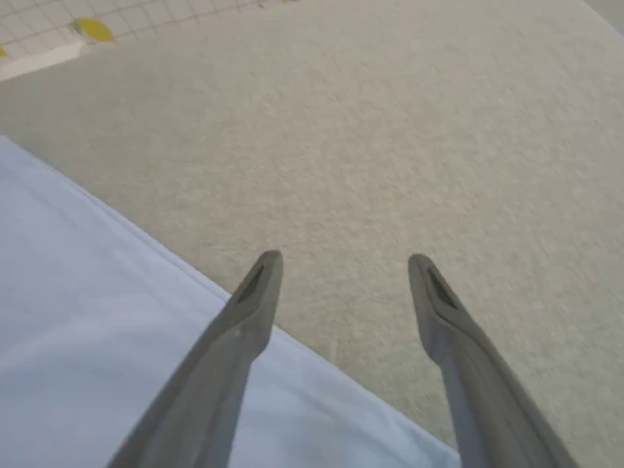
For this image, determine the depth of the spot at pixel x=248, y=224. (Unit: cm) 20.5
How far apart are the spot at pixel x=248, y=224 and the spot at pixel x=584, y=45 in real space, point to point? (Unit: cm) 31.5
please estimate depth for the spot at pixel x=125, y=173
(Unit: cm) 24.5
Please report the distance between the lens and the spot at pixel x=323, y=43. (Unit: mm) 295
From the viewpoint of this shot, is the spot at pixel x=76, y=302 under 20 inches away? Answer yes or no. yes
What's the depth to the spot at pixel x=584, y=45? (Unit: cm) 25.3
